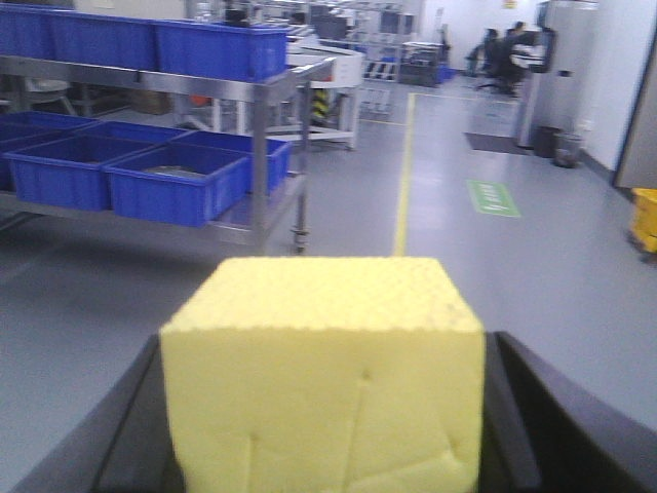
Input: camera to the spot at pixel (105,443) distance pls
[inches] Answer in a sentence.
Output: From the viewpoint of this photo, the spot at pixel (105,443) is 3.0 in away.
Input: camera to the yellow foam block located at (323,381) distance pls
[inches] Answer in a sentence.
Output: From the viewpoint of this photo, the yellow foam block located at (323,381) is 3.0 in away.
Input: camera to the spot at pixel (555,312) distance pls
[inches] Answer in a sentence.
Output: From the viewpoint of this photo, the spot at pixel (555,312) is 92.9 in away.
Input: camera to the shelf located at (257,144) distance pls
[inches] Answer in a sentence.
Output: From the viewpoint of this photo, the shelf located at (257,144) is 67.0 in away.
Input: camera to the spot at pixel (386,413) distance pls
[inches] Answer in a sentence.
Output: From the viewpoint of this photo, the spot at pixel (386,413) is 3.1 in away.
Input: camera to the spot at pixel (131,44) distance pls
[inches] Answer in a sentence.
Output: From the viewpoint of this photo, the spot at pixel (131,44) is 64.6 in away.
